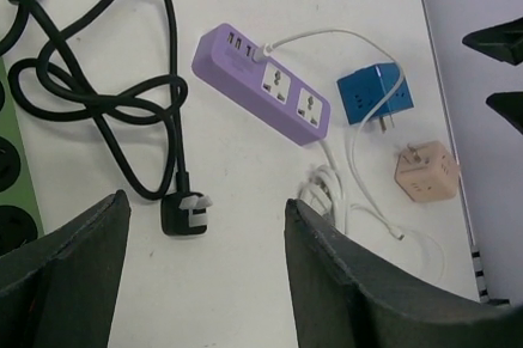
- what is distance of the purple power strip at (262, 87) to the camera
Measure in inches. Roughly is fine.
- 18 inches.
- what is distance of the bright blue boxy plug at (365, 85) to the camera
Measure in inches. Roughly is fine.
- 22 inches.
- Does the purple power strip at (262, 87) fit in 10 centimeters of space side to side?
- Yep.
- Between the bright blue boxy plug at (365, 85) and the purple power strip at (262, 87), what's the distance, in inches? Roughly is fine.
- 7 inches.
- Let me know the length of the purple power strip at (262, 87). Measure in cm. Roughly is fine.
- 16 centimeters.
